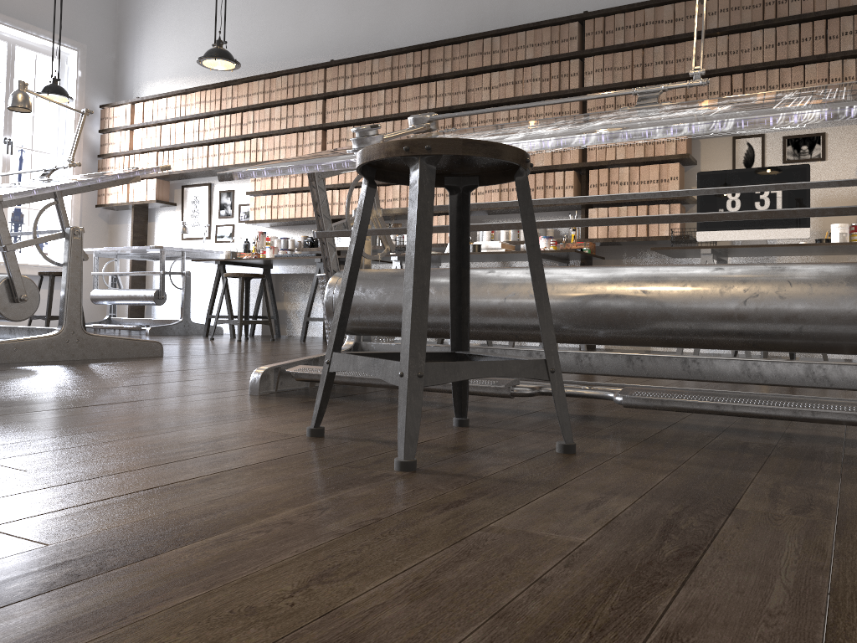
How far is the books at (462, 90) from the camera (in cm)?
592.5
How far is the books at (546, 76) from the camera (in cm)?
558.4
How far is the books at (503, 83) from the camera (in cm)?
575.6
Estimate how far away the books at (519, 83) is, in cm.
569.0
